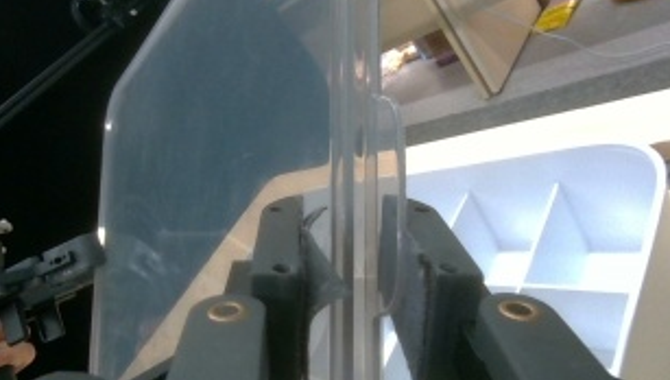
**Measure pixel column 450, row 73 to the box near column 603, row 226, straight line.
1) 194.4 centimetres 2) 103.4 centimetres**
1)

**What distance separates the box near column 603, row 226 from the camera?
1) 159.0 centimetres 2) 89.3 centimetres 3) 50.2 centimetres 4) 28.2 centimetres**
4)

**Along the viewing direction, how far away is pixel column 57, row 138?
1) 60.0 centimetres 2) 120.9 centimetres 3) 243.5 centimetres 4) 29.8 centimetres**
2)

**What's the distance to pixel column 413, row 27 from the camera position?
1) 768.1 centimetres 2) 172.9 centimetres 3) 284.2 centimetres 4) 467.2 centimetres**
2)

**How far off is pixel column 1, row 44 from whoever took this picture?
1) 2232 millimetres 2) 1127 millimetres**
2)

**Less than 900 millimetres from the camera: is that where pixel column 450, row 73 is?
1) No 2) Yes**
1)

